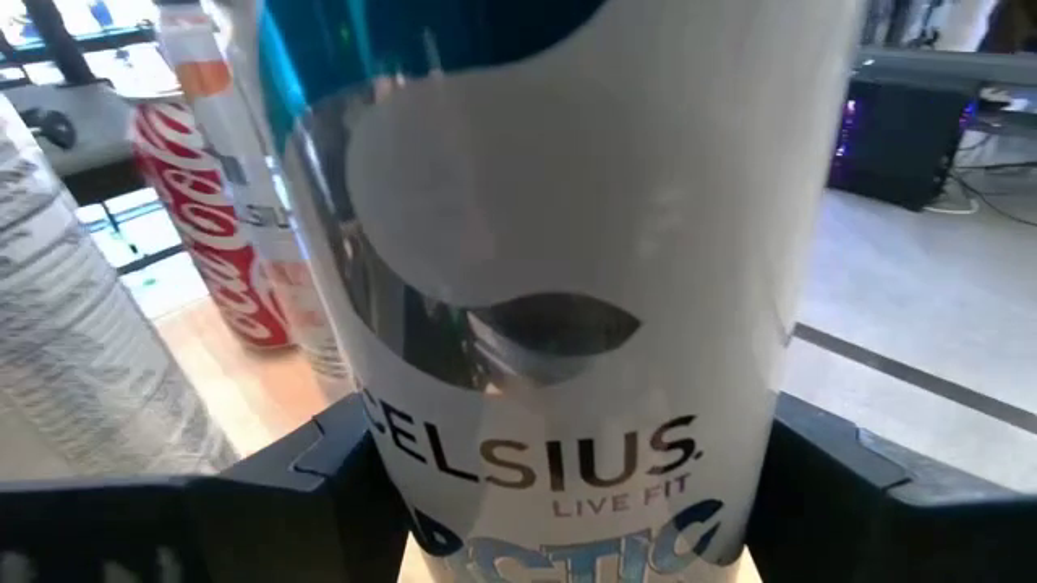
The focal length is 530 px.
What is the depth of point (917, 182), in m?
2.320
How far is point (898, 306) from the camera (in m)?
1.784
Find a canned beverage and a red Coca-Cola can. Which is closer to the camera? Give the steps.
Canned beverage: pixel (553, 154), depth ~ 4.1 cm
Red Coca-Cola can: pixel (179, 167), depth ~ 19.7 cm
Comparison: 4.1 < 19.7
Answer: canned beverage
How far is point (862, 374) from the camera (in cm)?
155.0
